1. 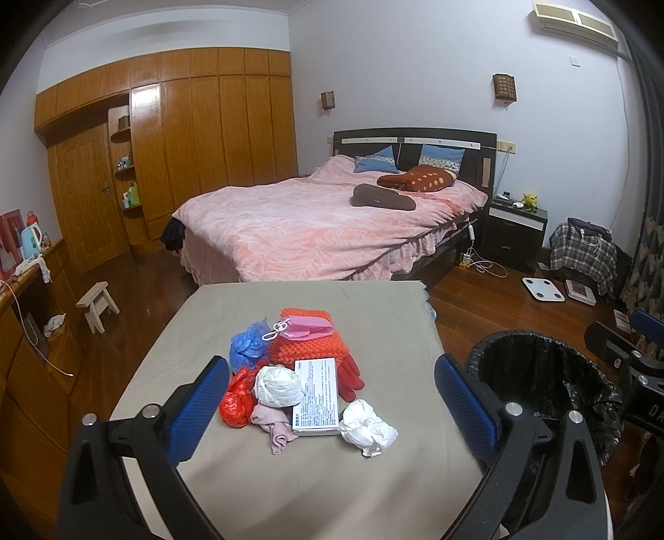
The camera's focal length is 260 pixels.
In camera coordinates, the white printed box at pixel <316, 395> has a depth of 29.8cm.
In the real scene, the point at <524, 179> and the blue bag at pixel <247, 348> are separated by 228.2cm, point to point.
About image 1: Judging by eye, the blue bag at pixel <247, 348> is 34.6cm from the camera.
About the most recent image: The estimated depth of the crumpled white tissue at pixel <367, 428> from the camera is 25.7cm.
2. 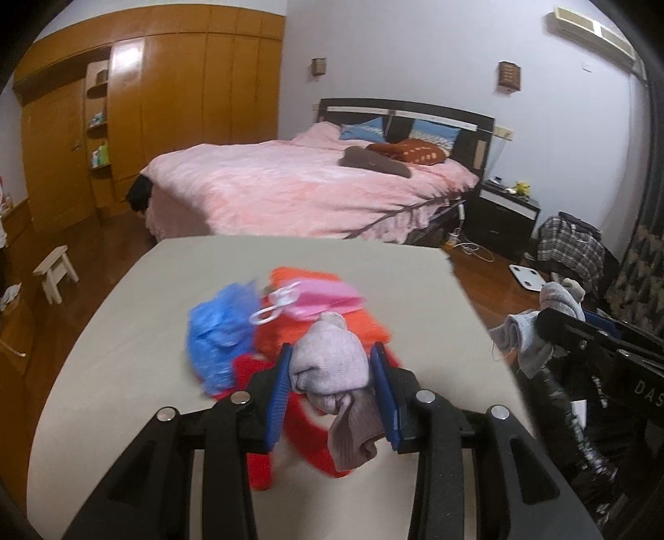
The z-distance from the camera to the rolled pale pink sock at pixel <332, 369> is 9.9cm.
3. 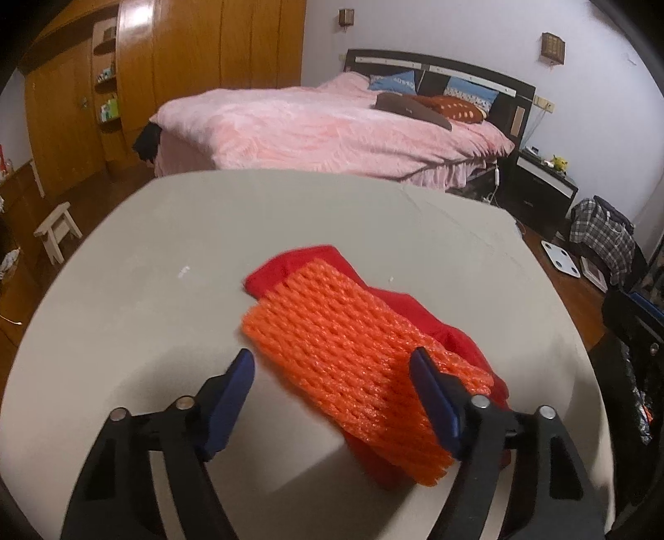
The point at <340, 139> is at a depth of 51.0cm.
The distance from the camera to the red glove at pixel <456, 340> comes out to 14.4cm.
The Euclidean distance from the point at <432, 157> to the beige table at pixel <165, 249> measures 77.4cm.
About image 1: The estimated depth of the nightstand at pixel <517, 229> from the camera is 146.5cm.
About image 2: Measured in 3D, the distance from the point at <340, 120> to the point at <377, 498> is 292.3cm.
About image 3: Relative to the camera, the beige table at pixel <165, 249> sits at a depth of 19.9cm.
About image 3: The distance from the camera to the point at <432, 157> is 69.2cm.
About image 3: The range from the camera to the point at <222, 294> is 16.9cm.
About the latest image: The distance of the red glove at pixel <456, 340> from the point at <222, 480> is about 15.5cm.
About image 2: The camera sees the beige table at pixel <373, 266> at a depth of 40.5cm.
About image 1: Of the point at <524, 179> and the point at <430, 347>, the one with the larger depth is the point at <524, 179>.
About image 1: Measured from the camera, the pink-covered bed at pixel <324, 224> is 95.0cm away.
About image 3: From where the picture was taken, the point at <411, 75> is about 160.6cm away.
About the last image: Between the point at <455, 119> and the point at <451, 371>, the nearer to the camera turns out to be the point at <451, 371>.
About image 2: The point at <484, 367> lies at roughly 24.6cm from the camera.
